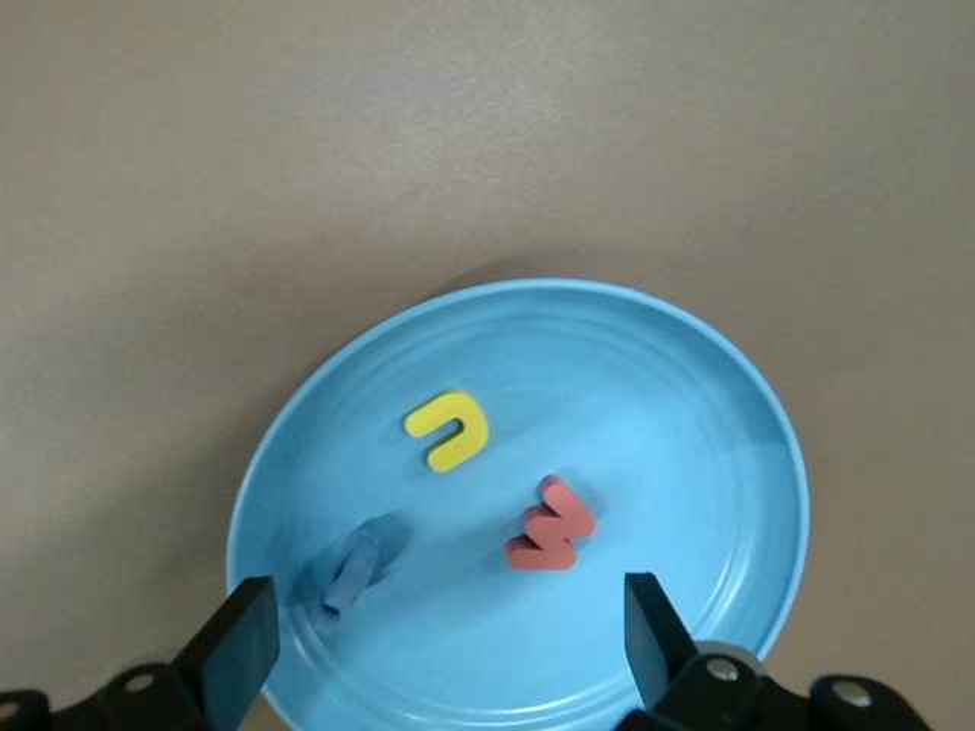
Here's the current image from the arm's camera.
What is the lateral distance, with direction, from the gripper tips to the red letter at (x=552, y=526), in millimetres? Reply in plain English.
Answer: The side-to-side move that centers the gripper on the red letter at (x=552, y=526) is 33mm right.
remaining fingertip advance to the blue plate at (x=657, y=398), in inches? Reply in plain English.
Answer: Ignoring sideways offset, the blue plate at (x=657, y=398) is ahead of the fingertips along the tool axis by 2in.
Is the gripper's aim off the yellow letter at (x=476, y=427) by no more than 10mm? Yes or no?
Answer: No.
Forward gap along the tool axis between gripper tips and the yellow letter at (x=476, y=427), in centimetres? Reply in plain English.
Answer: To be level with the yellow letter at (x=476, y=427), the gripper must still advance 4cm.
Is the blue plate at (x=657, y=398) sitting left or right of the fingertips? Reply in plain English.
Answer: In this image, the blue plate at (x=657, y=398) sits on the gripper's right.
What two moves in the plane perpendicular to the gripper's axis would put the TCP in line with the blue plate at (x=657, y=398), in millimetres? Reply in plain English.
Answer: Aligning the claw with the blue plate at (x=657, y=398) in the gripper's frame takes 69mm right and 44mm up.
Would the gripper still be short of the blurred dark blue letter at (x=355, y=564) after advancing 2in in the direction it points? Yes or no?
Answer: No.
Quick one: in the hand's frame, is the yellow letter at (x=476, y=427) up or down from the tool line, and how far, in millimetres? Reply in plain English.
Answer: The TCP, moving up or down in the gripper's own frame to center on the yellow letter at (x=476, y=427), needs to go 36mm up.
